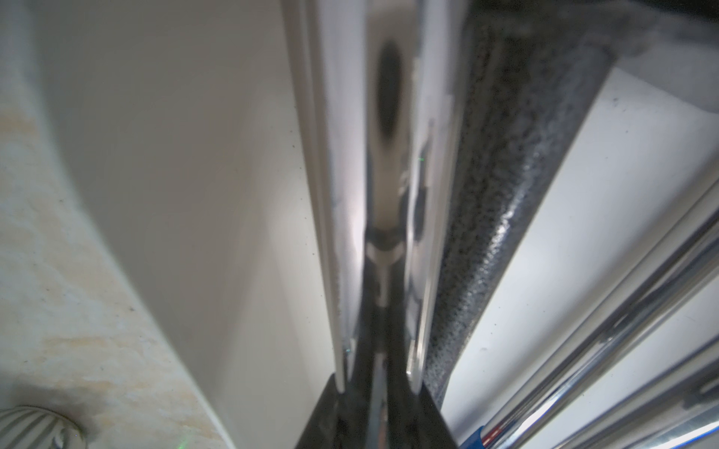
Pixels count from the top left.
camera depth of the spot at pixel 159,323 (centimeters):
17.2
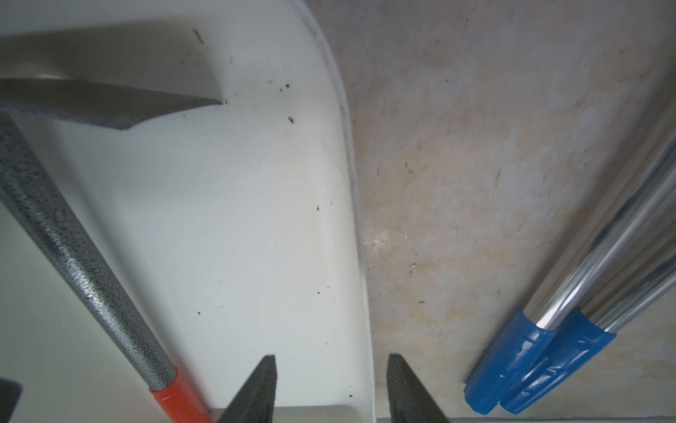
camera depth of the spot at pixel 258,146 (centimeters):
13.5
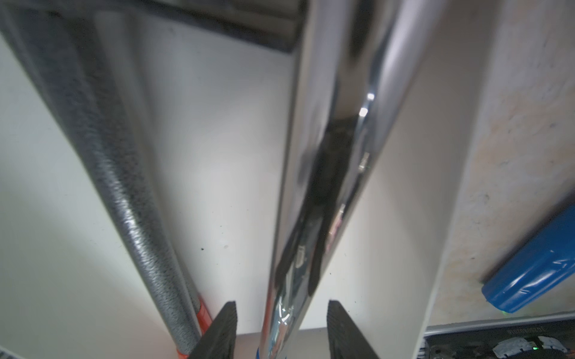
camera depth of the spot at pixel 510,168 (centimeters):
13.3
